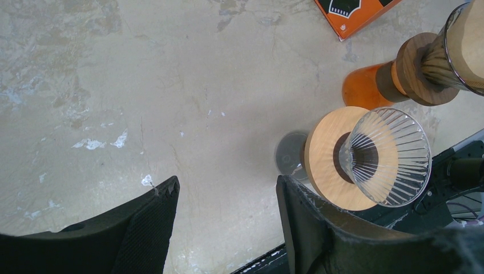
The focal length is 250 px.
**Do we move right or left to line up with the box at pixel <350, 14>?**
right

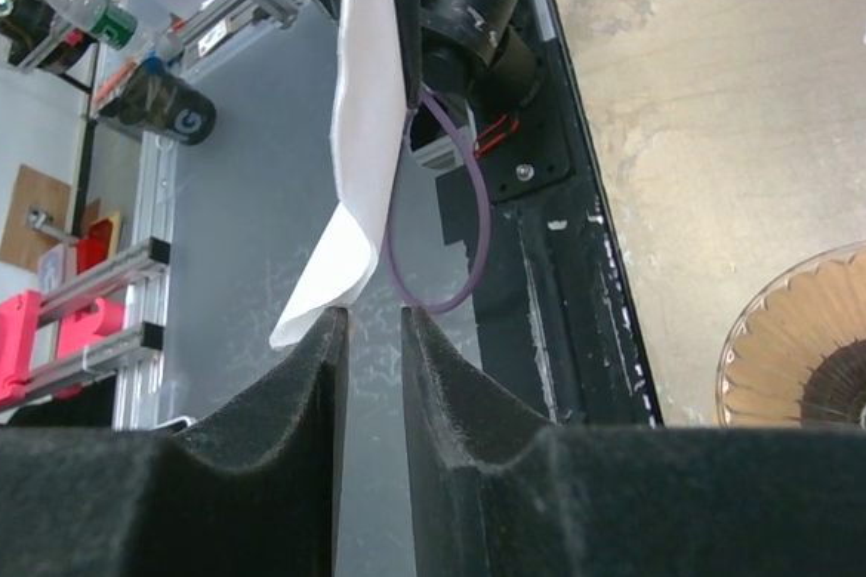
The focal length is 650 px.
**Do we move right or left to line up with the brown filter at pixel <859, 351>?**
right

